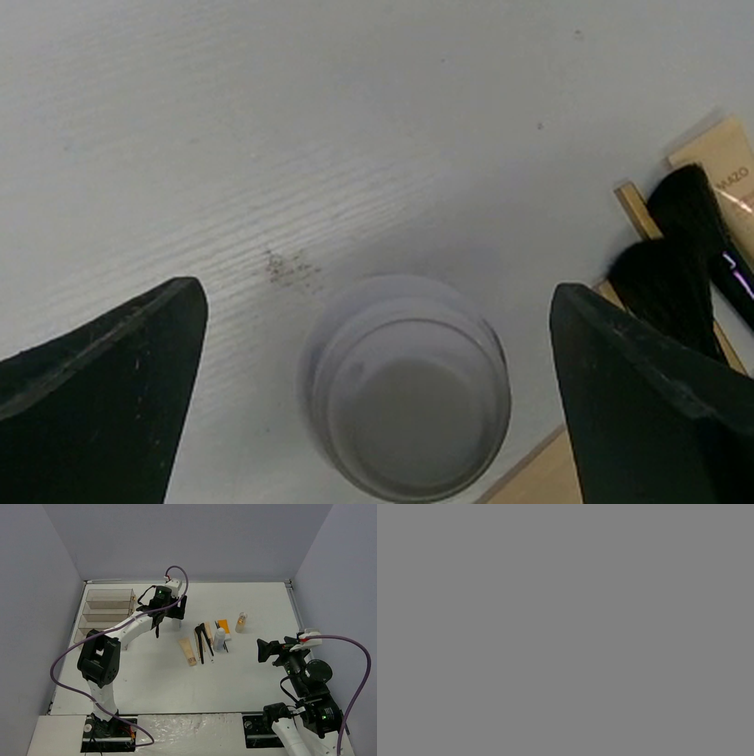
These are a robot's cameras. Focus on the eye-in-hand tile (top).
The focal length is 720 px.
Question: Quick one: lateral offset from the jaws to the white bottle at x=408, y=407?
Answer: right by 0.6 cm

Question: depth from camera for the white bottle at x=408, y=407
Answer: 10.9 cm

